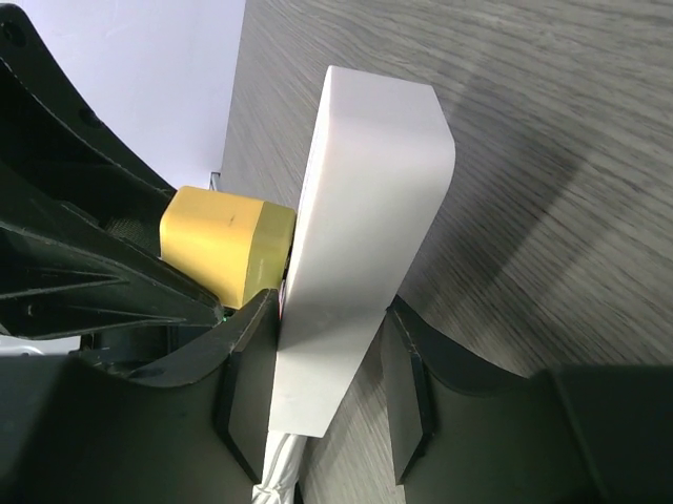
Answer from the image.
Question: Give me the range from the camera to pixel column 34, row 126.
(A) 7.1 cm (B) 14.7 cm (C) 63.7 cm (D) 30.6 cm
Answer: B

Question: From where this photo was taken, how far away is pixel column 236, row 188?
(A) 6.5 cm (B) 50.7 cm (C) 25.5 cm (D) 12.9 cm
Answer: B

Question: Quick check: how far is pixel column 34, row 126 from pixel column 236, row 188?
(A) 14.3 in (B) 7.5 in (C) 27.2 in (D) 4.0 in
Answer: A

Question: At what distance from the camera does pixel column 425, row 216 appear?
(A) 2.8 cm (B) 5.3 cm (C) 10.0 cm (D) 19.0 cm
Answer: C

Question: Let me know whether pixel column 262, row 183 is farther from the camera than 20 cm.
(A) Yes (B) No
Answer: A

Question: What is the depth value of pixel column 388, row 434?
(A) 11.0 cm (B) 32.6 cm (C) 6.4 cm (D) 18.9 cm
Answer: D

